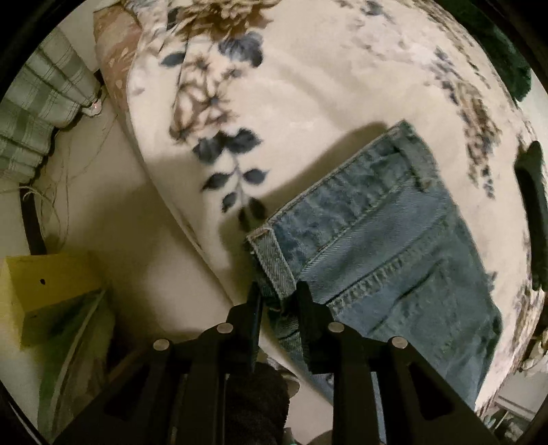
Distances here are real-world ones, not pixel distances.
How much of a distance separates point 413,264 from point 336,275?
7.3 cm

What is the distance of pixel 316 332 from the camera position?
0.262 feet

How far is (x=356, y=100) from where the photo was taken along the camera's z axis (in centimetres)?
14.7

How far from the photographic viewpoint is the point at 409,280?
14.9 cm

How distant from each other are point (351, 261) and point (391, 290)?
0.157ft

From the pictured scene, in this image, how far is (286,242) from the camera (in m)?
0.129

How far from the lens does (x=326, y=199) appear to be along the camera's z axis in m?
0.133

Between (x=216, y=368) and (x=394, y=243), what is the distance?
142 mm

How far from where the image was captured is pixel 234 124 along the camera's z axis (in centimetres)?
14.1

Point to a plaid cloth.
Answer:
(38, 106)

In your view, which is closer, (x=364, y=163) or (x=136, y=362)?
(x=136, y=362)

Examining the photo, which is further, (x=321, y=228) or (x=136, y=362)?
(x=321, y=228)

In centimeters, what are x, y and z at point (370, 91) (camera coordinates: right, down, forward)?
(8.5, -12.8, 14.6)

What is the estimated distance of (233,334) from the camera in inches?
2.99

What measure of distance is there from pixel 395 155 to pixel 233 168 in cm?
12.0

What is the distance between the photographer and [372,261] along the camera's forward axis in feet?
0.465

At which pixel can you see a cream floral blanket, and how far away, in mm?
[308,103], 146 mm

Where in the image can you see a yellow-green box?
(51,294)

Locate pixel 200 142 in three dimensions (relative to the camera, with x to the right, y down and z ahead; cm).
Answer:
(-5.7, -6.7, 13.9)

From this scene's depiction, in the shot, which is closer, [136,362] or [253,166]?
[136,362]
